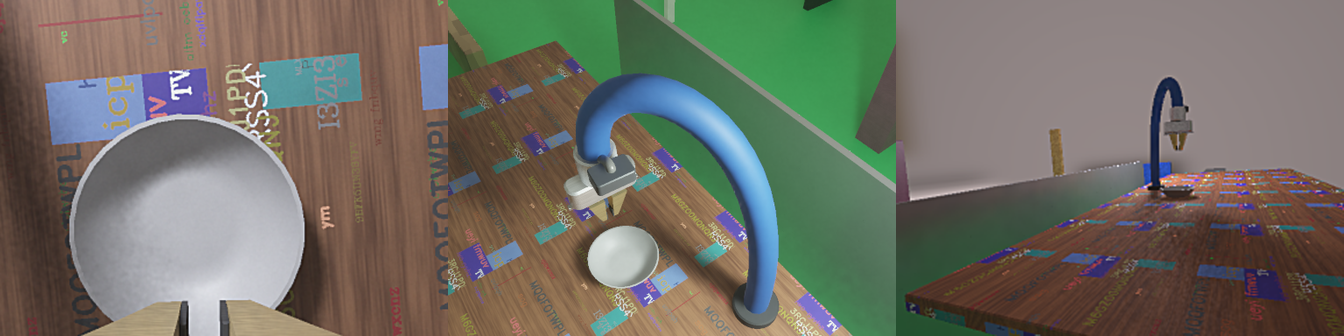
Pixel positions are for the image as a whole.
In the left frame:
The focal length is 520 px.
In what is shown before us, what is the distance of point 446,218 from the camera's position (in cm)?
35.6

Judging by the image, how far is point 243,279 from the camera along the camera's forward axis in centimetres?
34.6

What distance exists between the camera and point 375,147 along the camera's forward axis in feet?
1.155

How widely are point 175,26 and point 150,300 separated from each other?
0.184 meters

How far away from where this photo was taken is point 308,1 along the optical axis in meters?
0.344

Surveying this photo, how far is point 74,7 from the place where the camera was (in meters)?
0.344

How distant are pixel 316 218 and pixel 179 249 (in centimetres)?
9.6

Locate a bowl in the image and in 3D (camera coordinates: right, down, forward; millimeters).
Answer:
(186,221), at (-25, 37, 351)

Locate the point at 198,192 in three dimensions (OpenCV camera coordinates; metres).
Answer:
(-0.017, 0.016, 0.350)

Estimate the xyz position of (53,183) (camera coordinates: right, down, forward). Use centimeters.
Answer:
(-11.8, 1.1, 35.3)

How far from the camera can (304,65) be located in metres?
0.348

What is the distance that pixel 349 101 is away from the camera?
35.0cm

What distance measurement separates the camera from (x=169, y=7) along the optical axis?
1.129 ft
